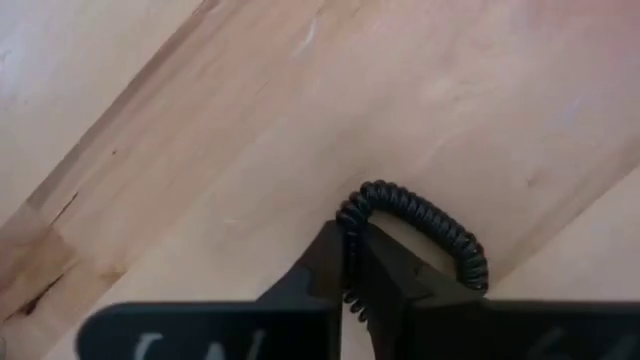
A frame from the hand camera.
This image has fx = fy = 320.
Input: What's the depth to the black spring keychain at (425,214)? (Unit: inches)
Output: About 3.7 inches.
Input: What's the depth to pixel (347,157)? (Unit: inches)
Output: About 3.8 inches.
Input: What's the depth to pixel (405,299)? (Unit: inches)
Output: About 2.4 inches.
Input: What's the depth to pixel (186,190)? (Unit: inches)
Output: About 4.0 inches.
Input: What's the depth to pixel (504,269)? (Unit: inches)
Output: About 3.9 inches.
